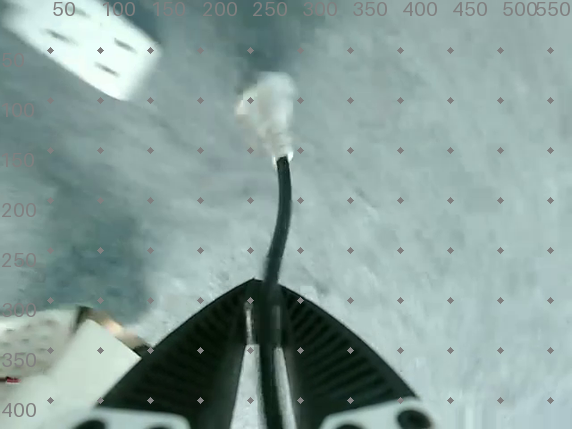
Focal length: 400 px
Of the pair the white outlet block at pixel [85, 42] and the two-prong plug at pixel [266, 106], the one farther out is the two-prong plug.
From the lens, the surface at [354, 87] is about 202 mm away.
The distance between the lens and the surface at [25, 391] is 218 mm.
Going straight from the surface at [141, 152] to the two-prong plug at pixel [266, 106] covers 66 mm.
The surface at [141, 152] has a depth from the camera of 199 mm.
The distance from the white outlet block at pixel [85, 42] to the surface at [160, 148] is 55 mm.
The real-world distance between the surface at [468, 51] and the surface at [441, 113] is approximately 32 mm.
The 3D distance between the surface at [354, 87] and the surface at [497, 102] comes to 79 mm.
